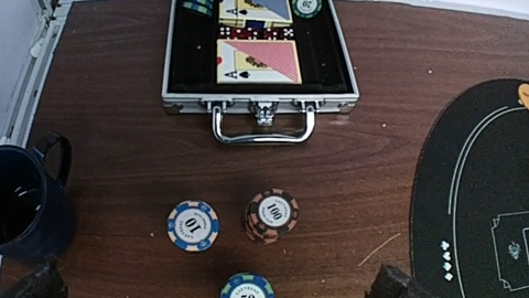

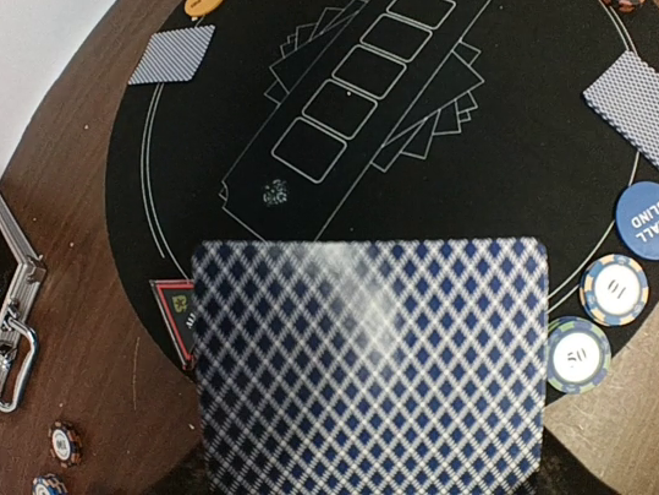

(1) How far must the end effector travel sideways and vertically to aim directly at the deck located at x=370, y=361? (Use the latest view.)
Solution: Left by 0.002 m, up by 0.040 m
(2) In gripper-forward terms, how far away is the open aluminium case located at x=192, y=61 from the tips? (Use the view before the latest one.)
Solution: About 0.326 m
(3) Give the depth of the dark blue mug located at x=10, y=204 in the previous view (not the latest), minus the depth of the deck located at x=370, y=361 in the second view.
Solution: 0.253 m
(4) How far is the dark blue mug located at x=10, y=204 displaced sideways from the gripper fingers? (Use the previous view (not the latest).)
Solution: Left by 0.199 m
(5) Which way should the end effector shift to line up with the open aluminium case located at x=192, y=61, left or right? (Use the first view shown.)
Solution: Left
